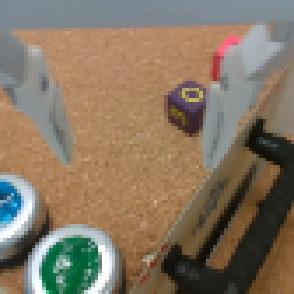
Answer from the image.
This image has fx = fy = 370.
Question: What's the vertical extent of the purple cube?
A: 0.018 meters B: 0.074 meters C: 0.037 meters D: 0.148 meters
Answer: C

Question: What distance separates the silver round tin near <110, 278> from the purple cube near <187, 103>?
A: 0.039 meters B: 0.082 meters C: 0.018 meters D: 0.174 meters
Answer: D

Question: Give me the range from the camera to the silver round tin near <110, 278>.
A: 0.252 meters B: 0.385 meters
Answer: A

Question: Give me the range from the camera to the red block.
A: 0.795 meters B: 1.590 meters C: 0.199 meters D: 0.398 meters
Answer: D

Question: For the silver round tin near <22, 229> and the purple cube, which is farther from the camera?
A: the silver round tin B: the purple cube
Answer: B

